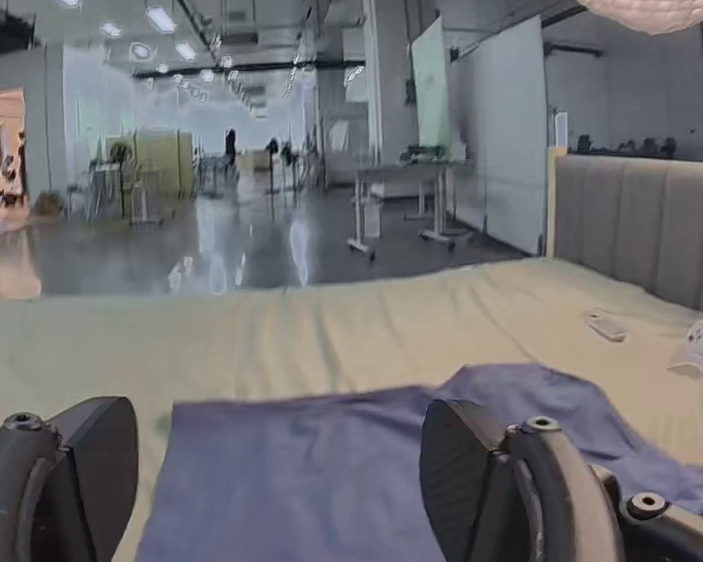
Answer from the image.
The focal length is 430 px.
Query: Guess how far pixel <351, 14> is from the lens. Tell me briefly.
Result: Along the camera's viewing axis, pixel <351, 14> is 653.3cm out.
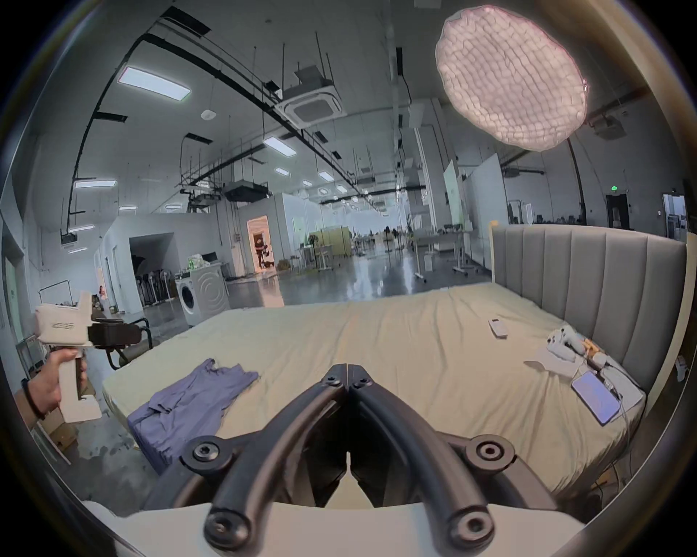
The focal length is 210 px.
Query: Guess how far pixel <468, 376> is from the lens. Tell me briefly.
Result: Along the camera's viewing axis, pixel <468, 376> is 43.7cm out.
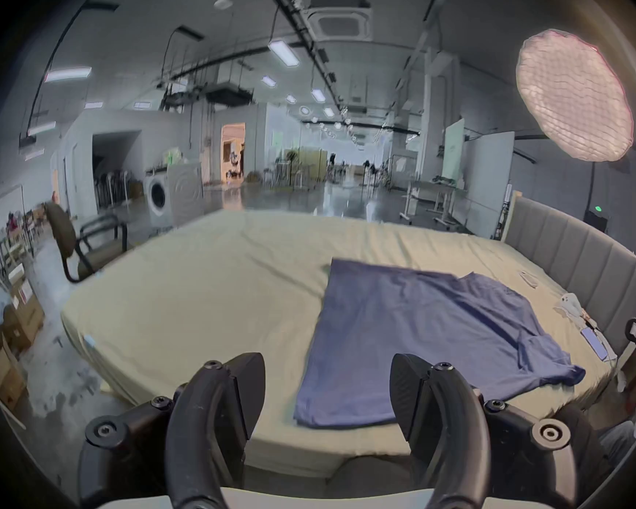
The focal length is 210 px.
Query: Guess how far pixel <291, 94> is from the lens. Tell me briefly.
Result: Along the camera's viewing axis, pixel <291, 94> is 602.5cm out.
